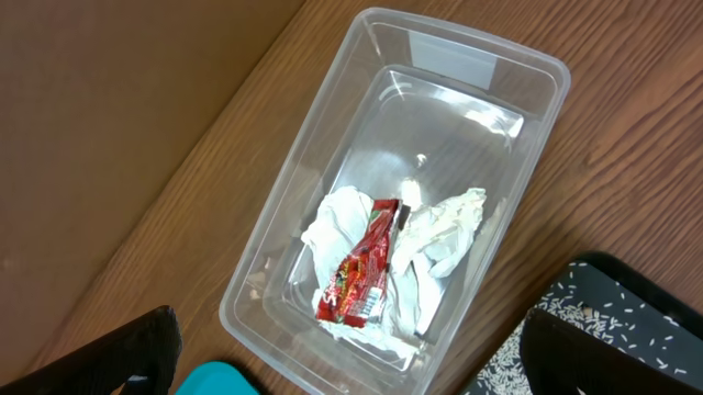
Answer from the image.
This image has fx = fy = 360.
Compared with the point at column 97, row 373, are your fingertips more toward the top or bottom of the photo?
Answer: top
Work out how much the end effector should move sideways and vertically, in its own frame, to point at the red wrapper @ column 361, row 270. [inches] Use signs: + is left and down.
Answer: -0.5, 5.4
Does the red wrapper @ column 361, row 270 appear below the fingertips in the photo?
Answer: no
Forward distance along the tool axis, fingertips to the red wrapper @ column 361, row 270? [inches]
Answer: 8.3
